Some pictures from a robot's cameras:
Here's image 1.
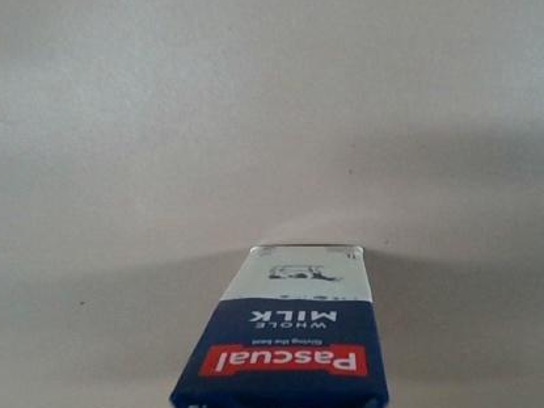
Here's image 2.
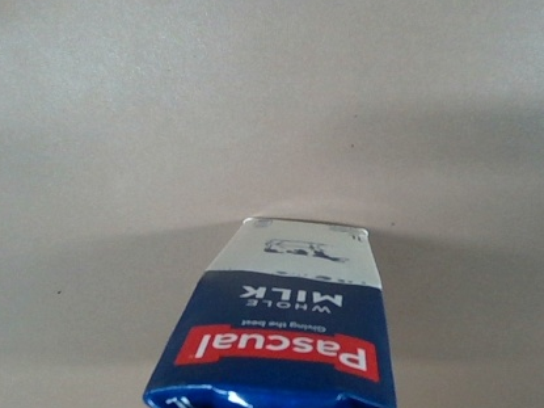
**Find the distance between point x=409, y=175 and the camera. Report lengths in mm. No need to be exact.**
296

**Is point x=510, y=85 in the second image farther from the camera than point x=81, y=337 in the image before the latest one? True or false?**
False.

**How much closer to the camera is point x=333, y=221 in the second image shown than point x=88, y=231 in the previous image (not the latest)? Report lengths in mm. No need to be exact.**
48

